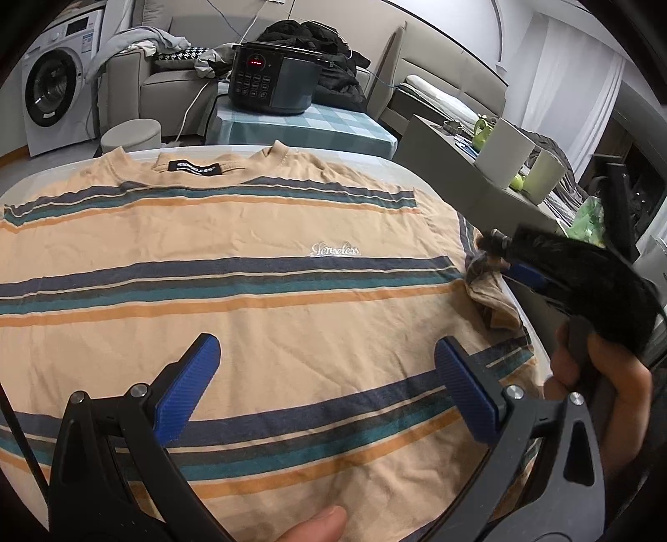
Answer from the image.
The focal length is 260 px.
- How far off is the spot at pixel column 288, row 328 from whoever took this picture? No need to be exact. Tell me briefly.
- Close to 17 cm.
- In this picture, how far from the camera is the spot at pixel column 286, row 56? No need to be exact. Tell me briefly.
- Maybe 53 cm.
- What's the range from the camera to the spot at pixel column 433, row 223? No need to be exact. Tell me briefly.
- Looks like 30 cm.
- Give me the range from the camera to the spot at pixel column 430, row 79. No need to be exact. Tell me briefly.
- It's about 216 cm away.
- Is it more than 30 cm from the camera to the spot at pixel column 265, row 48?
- yes
